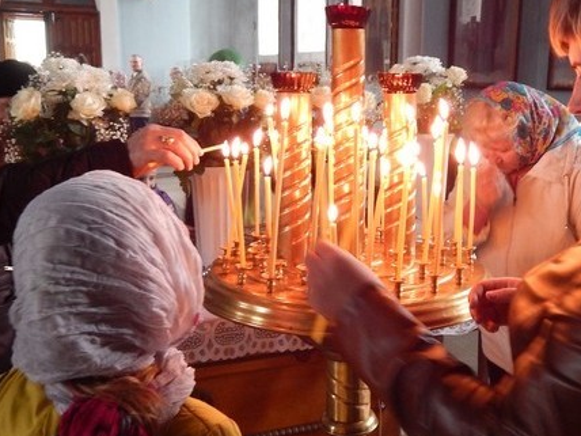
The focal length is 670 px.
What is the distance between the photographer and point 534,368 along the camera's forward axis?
0.76m

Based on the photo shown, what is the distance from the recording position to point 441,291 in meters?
1.25

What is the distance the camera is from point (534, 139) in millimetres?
2236

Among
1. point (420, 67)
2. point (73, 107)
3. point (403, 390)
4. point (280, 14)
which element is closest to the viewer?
point (403, 390)

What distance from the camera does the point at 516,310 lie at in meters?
0.86

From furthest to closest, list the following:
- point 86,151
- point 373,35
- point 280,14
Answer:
point 280,14, point 373,35, point 86,151

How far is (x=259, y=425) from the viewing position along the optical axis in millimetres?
2552

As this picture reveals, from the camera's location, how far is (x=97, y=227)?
111 cm

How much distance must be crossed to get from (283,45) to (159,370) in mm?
11035

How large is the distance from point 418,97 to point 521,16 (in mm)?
4675

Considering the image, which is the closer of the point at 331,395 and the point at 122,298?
the point at 122,298

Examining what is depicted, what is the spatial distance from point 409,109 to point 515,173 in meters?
1.05

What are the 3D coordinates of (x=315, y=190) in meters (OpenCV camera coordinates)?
(0.05, -0.06, 1.39)

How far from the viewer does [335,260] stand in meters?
0.99

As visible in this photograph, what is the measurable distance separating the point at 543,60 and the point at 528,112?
5.37m

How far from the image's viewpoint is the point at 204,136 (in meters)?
2.41

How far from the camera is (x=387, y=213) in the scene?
1.48 meters

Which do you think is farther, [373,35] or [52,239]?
[373,35]

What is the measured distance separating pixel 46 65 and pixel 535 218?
1710mm

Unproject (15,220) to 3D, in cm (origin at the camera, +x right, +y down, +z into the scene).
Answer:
(-50, 0, 131)

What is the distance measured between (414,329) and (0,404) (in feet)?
2.68

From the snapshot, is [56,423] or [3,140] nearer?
[56,423]

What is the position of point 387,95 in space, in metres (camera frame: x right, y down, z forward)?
(0.21, -0.26, 1.41)
